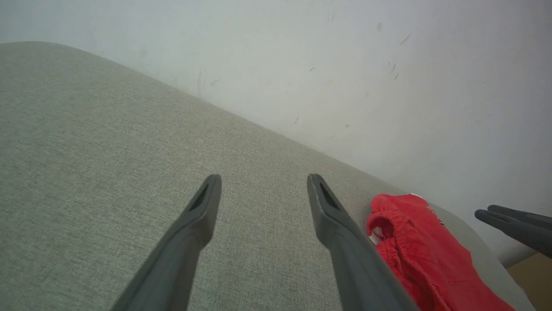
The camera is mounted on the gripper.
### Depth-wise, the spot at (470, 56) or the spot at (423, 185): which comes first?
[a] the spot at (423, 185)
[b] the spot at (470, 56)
b

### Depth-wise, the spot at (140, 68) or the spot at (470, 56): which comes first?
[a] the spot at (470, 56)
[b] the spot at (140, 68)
a

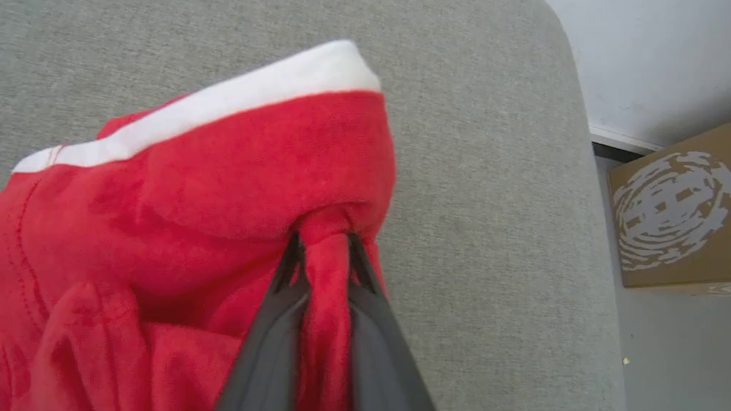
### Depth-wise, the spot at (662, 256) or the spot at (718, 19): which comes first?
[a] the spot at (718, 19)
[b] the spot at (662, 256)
a

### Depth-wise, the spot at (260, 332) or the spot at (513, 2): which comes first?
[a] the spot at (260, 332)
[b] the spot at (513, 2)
a

